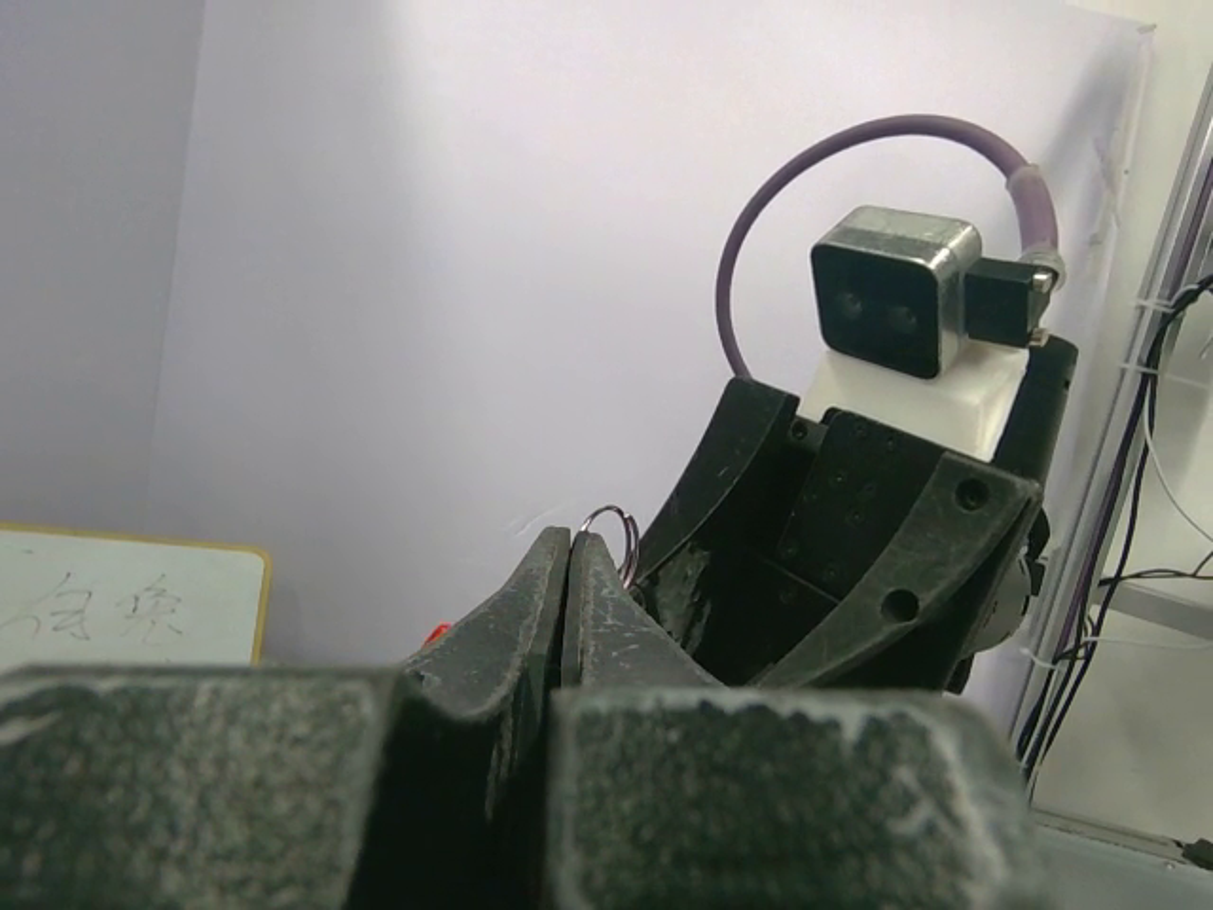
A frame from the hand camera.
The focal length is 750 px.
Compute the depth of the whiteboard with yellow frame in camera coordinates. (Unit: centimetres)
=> 65.0 centimetres
